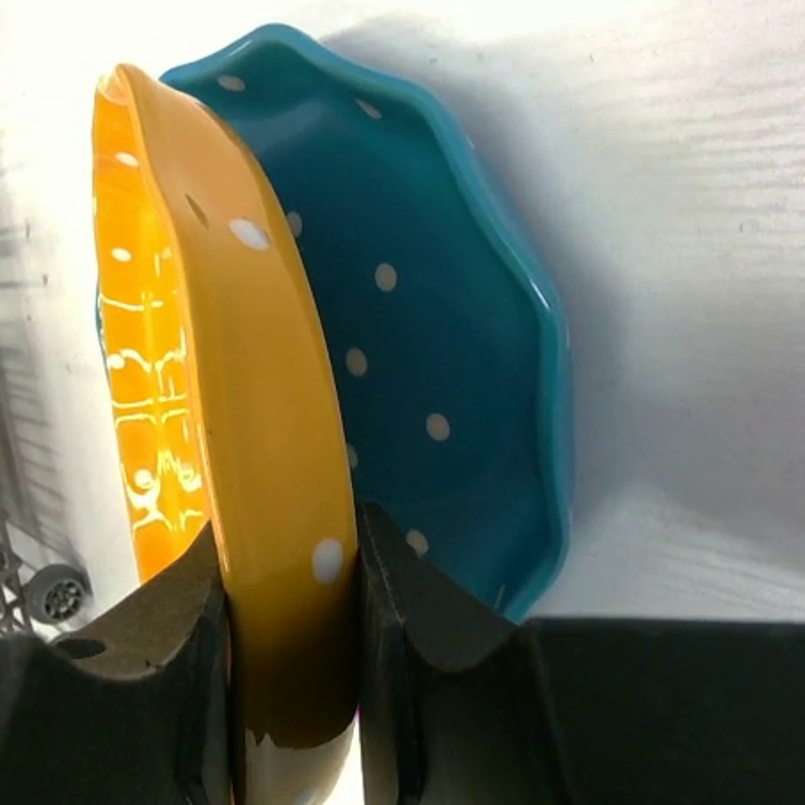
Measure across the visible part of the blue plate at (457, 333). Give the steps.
Actual span ≈ 14.5 cm
Edge pixels: (284, 26), (546, 587)
Span in the image = √((546 - 284)² + (587 - 26)²) = 619 px
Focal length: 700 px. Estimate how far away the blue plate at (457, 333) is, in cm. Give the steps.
Distance from the camera = focal length × actual span / span in the image = 700 × 14.5 / 619 = 16.4 cm
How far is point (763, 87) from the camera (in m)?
0.119
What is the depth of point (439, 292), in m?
0.167
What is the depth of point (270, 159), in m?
0.194
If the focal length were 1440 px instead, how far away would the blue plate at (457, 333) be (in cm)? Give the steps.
Distance from the camera = focal length × actual span / span in the image = 1440 × 14.5 / 619 = 33.7 cm
